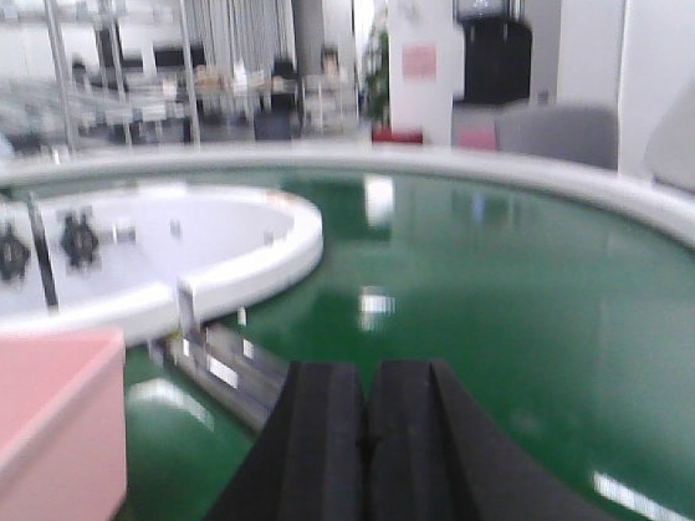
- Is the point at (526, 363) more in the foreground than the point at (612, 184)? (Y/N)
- Y
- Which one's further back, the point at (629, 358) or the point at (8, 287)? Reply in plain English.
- The point at (8, 287), I'd say.
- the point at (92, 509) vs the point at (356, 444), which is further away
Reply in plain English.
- The point at (92, 509) lies farther out.
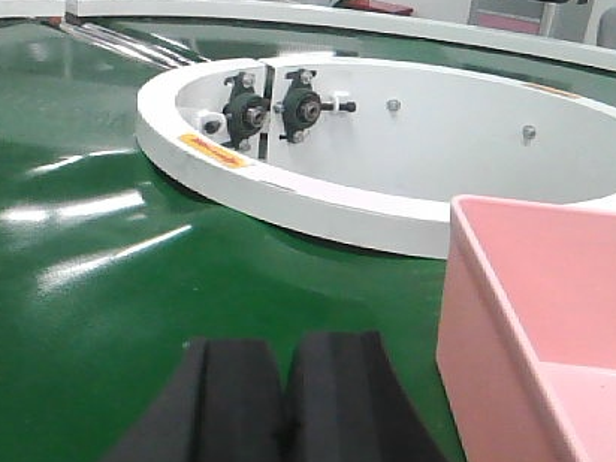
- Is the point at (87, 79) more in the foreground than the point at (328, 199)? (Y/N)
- N
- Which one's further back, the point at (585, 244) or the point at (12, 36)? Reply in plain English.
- The point at (12, 36), I'd say.
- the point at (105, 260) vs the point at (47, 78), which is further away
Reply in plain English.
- The point at (47, 78) lies farther out.
